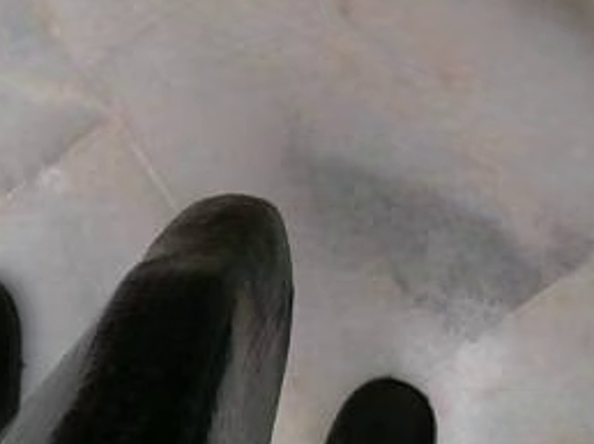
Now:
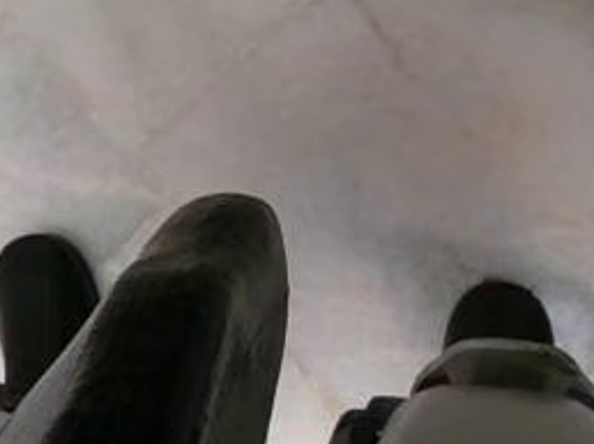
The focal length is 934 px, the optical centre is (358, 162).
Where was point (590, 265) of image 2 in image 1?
[501, 208]
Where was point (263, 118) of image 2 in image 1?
[215, 47]
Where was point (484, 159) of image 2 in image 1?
[414, 104]
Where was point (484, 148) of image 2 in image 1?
[415, 94]
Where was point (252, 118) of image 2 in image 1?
[205, 46]
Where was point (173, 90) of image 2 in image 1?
[135, 14]
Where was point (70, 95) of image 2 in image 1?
[36, 8]
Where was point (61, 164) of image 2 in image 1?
[18, 69]
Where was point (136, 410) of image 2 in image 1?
on the gripper
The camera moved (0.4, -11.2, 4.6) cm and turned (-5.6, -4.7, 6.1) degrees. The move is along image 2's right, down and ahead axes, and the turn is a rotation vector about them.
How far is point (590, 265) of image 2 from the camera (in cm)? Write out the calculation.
Same point in image 1: (501, 208)
Lens distortion: small
With the camera's turn undone = (501, 208) rotated by (5.6, 4.7, -6.1) degrees = (580, 97)
Shift in y = 97 - 265 = -168 px
Pixels from centre = 97 - 162 = -65 px
Depth = (focal length · move down - pixels from centre · move ahead) / shift = (934 · (-11.2) - (-65) · 4.6) / (-168) = (-10460.8 - (-299)) / (-168) = -10161.8 / (-168) = 60.5 cm
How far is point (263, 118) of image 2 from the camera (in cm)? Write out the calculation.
Same point in image 1: (215, 47)
Lens distortion: small
With the camera's turn undone = (215, 47) rotated by (5.6, 4.7, -6.1) degrees = (275, -33)
Shift in y = -33 - 118 = -151 px
Pixels from centre = -33 - 162 = -195 px
Depth = (focal length · move down - pixels from centre · move ahead) / shift = (934 · (-11.2) - (-195) · 4.6) / (-151) = (-10460.8 - (-897)) / (-151) = -9563.8 / (-151) = 63.3 cm
